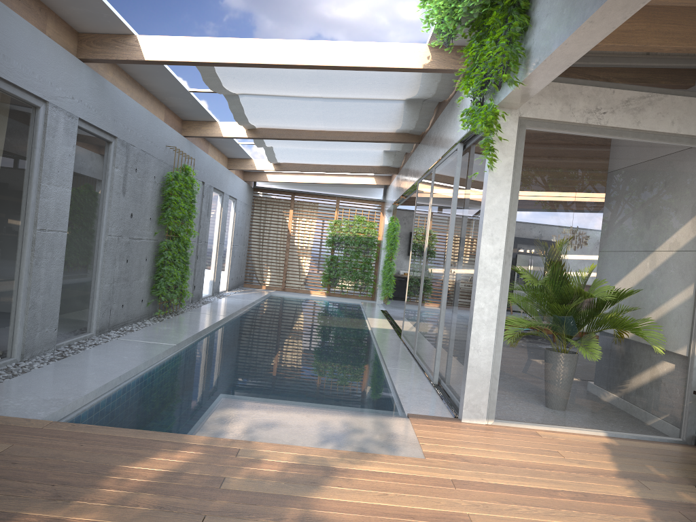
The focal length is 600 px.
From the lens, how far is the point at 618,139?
17.1 ft

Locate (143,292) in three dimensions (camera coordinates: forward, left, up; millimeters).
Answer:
(9080, 3087, -476)

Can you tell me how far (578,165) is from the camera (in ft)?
17.1

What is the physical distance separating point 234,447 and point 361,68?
425cm

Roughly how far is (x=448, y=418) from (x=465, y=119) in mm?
2583

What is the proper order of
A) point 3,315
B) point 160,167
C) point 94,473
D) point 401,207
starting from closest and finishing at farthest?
1. point 94,473
2. point 3,315
3. point 160,167
4. point 401,207

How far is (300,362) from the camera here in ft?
24.8

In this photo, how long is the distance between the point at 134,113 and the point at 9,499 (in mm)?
6080

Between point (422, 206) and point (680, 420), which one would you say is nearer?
point (680, 420)

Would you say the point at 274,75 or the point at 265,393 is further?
the point at 274,75

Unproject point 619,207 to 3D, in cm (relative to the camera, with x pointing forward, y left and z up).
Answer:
(522, -235, 46)

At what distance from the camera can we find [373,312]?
47.9 feet

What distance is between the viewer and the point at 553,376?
5230 mm

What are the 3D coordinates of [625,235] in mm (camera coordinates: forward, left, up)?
(5222, -2406, 221)

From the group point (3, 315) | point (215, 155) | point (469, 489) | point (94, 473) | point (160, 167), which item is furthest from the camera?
point (215, 155)

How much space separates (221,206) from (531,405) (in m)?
10.4

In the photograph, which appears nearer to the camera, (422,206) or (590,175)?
(590,175)

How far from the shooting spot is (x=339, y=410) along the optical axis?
216 inches

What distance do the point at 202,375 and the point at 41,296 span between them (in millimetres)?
1767

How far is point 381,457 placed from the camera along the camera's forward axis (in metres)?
4.04

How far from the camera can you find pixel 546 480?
12.9 ft

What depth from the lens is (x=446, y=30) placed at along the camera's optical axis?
5.27 m

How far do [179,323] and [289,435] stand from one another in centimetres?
542
